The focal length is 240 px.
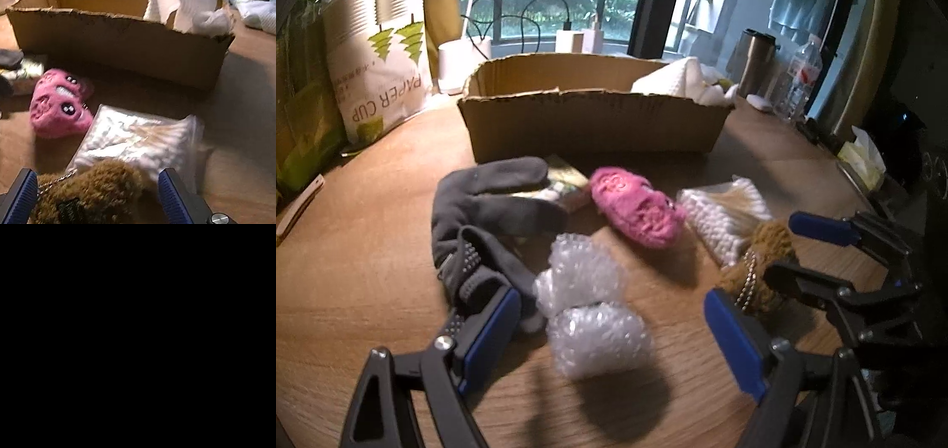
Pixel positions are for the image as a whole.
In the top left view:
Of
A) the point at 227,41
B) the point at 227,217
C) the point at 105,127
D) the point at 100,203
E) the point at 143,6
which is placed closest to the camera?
the point at 227,217

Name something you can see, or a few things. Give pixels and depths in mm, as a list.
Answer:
- pink plush [58, 104]: 181 mm
- white cloth [271, 19]: 357 mm
- cardboard box [120, 42]: 228 mm
- white towel [186, 7]: 201 mm
- olive-brown plush [89, 212]: 113 mm

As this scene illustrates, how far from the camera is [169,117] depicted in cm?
21.7

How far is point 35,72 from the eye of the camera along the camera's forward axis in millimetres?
217

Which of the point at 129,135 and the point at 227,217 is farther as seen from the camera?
the point at 129,135

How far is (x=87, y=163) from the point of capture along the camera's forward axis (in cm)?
14.7

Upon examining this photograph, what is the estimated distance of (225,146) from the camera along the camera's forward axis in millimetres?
196

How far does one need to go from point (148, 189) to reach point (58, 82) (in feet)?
0.385

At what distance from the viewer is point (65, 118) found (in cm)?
17.8

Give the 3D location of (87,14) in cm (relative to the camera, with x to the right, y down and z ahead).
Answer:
(-4.6, -9.4, 21.2)

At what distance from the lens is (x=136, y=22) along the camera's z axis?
20.3 cm

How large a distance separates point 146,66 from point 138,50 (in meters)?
0.020

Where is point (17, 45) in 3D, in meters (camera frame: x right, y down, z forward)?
(-0.171, -0.098, 0.302)

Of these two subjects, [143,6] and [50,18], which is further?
[143,6]

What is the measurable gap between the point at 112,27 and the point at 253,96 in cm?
16.8

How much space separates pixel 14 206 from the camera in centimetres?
8.0

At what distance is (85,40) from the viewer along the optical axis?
0.786 feet

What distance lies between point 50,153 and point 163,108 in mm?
110
